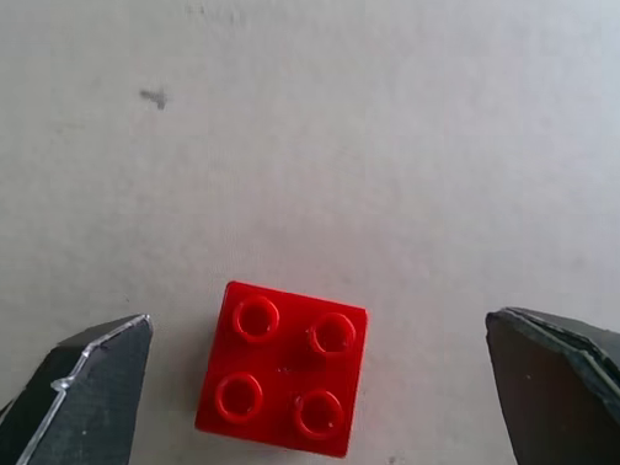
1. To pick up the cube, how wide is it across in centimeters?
~3.2 centimetres
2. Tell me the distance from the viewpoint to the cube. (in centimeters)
~10.2 centimetres
